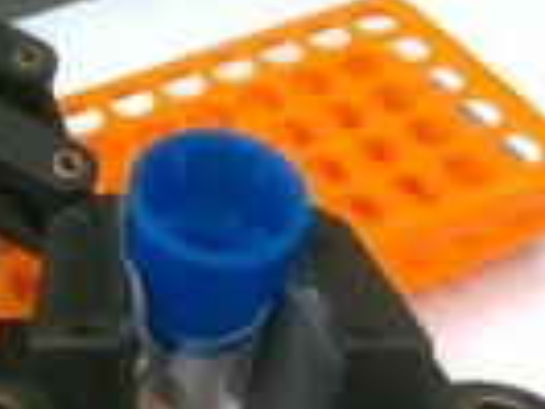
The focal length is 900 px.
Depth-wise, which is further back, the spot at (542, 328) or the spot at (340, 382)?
spot at (542, 328)

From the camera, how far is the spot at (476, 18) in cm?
48.1

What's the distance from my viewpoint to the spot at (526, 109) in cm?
35.8

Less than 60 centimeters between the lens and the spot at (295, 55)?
Yes

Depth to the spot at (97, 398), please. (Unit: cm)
7.2

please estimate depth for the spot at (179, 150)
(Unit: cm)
7.6

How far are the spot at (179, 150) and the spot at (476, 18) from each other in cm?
42.8

